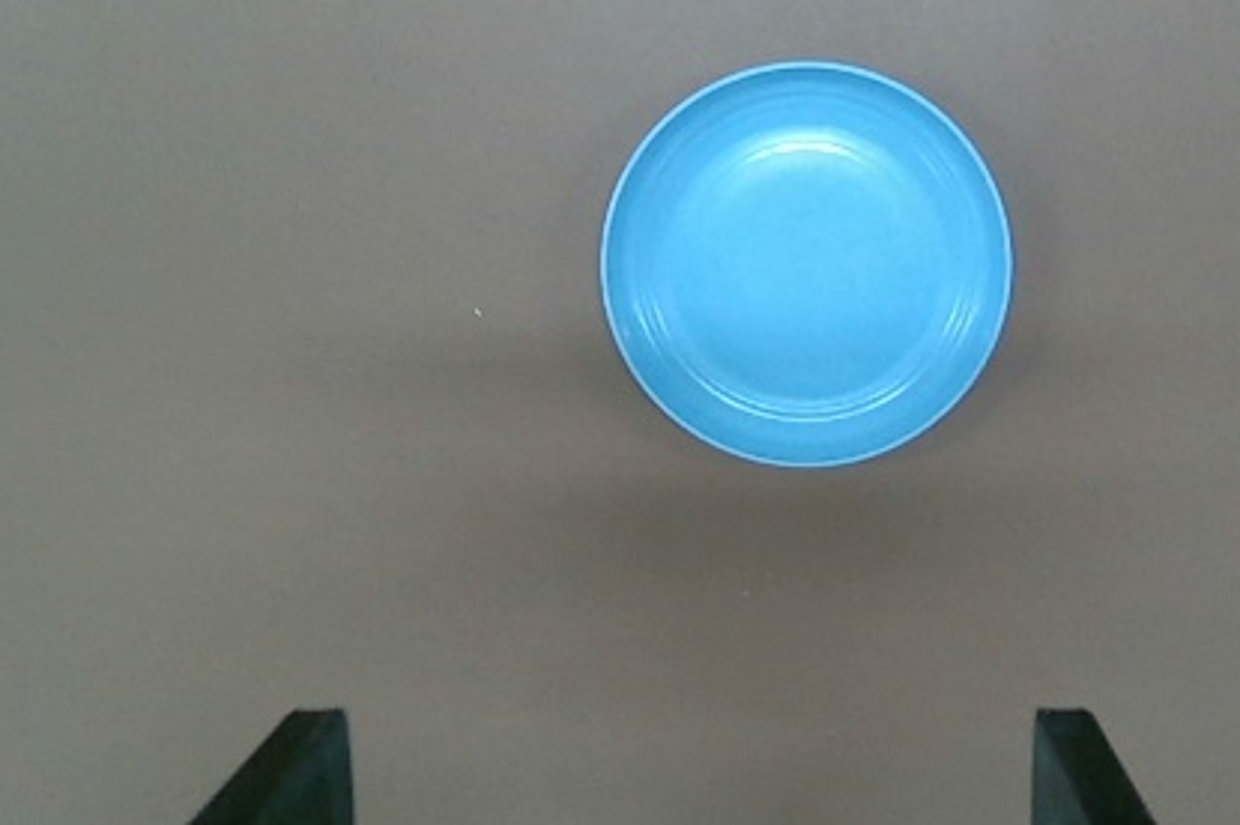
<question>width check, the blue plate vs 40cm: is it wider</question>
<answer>No.</answer>
